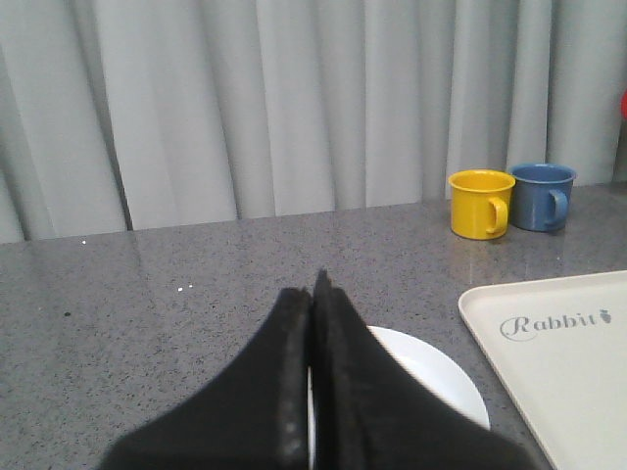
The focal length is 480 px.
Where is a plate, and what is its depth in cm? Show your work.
Location: (431, 376)
Edge pixels: (381, 327), (487, 411)
Size in pixels = √((487 - 381)² + (411 - 327)²) = 135 px
True size ≈ 10.9 cm
Distance = focal length × true size / size in pixels = 480 × 10.9 / 135 = 38.8 cm
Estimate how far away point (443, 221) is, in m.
0.661
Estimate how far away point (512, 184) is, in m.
0.581
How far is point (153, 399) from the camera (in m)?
0.390
